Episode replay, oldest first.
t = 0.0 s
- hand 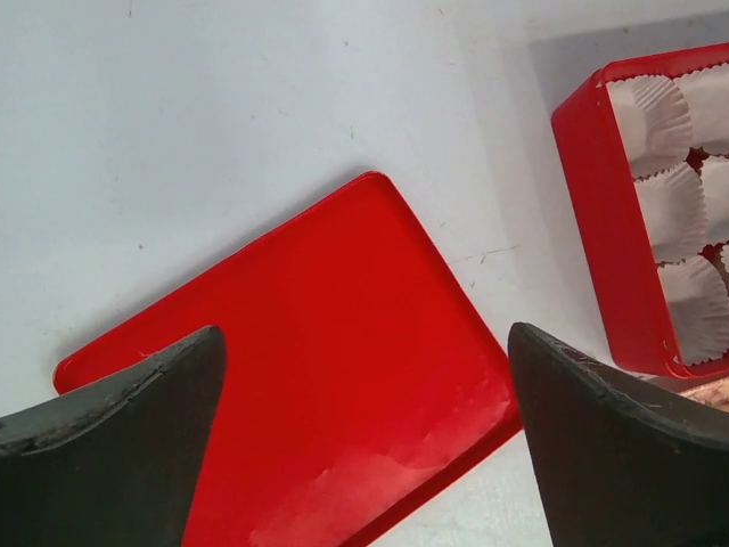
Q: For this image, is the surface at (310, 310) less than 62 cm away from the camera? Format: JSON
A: {"value": true}
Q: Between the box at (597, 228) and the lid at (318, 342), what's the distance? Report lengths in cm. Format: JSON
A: {"value_cm": 20.3}
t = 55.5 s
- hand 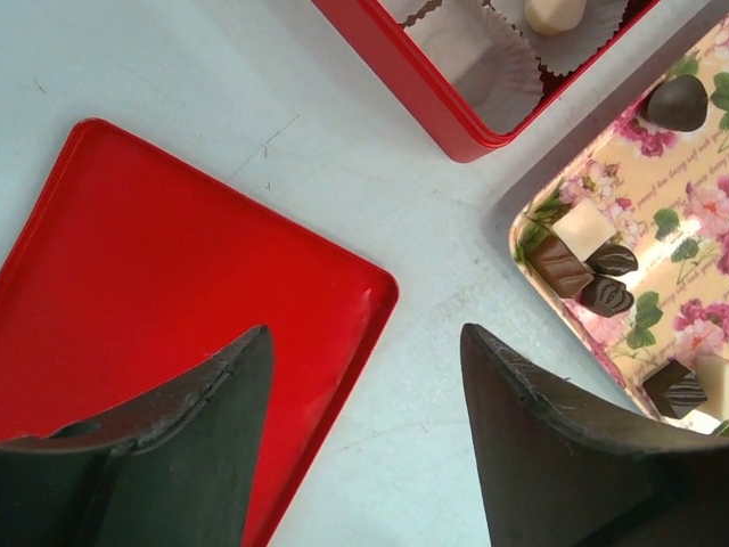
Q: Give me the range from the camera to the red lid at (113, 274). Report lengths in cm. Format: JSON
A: {"value_cm": 28.0}
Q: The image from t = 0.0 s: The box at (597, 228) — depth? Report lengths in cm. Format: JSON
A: {"value_cm": 32.9}
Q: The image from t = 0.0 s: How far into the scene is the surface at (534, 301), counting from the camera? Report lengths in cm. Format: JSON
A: {"value_cm": 34.2}
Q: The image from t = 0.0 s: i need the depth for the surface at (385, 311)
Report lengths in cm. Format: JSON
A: {"value_cm": 33.1}
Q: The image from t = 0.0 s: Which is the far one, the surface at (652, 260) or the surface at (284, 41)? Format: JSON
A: {"value": "surface at (284, 41)"}
